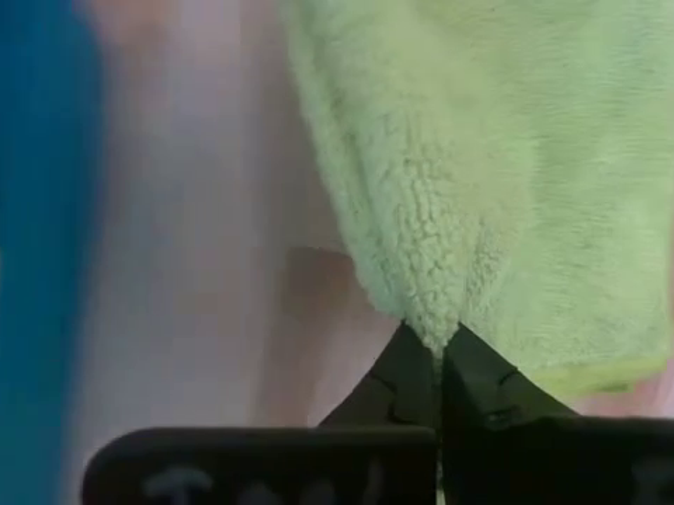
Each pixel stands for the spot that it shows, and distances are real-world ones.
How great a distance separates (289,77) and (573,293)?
124 millimetres

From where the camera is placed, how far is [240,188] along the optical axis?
0.490 ft

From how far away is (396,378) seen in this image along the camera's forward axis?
0.237 ft

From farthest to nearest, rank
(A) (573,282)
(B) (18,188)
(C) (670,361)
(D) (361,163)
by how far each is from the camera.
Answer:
(C) (670,361) > (A) (573,282) > (B) (18,188) > (D) (361,163)

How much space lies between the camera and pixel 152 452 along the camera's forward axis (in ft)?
0.120

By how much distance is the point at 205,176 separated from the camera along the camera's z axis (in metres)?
0.147

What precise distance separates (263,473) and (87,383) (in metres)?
0.133

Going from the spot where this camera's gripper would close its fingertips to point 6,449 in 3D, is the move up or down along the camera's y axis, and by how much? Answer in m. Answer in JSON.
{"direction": "down", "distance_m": 0.038}

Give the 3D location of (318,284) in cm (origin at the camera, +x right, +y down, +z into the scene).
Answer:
(-0.6, 1.1, 15.6)

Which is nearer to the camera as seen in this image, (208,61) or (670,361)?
(208,61)

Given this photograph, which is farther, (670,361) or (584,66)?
(670,361)

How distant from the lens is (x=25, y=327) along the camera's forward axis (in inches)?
5.48

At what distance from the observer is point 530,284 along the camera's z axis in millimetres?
155

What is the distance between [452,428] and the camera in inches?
2.92

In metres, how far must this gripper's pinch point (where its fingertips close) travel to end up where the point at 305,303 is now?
0.057

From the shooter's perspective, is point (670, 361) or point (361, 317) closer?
point (361, 317)

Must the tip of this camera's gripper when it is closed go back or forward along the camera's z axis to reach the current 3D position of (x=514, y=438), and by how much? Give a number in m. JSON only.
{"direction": "back", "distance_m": 0.056}

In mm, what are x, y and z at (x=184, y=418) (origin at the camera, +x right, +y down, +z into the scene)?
(-49, 54, 153)

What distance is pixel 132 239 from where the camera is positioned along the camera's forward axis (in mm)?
146

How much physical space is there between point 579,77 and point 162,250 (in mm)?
154

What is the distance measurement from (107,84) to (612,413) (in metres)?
0.221

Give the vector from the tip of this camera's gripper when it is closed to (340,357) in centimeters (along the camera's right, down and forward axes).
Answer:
(-1.9, 1.7, 5.2)

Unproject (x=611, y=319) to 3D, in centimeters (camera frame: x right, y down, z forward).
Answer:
(10.5, 2.5, 16.5)

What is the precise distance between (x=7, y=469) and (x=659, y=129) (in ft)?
0.807

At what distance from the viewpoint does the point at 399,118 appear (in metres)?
0.114

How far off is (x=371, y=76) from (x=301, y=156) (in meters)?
0.043

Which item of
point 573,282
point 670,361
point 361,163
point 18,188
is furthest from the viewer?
point 670,361
